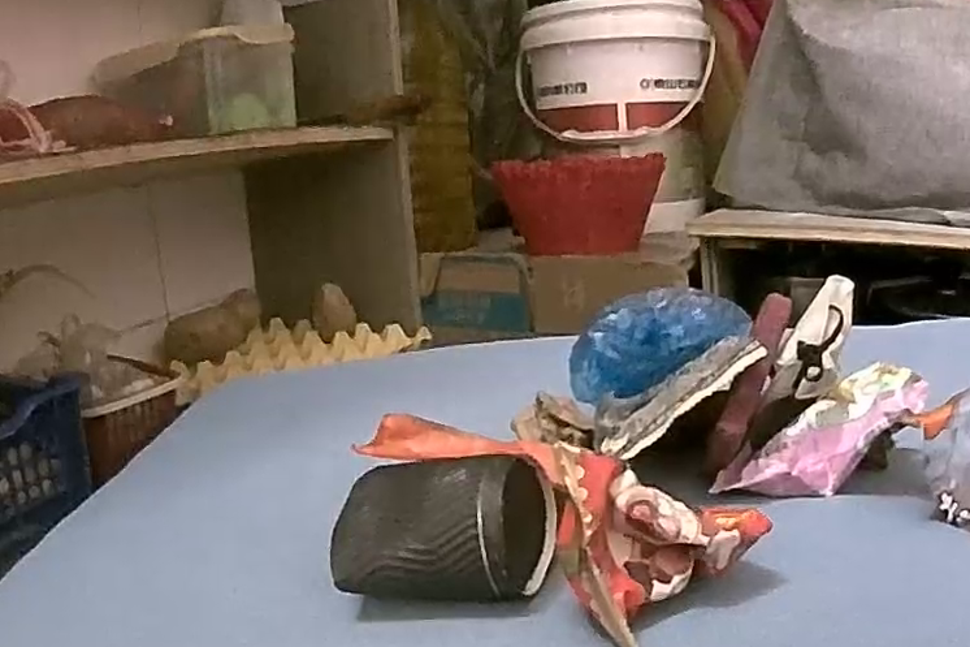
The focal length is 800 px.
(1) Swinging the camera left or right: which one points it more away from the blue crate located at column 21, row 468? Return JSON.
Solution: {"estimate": "right"}
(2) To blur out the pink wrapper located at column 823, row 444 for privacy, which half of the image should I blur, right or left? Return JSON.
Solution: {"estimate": "right"}
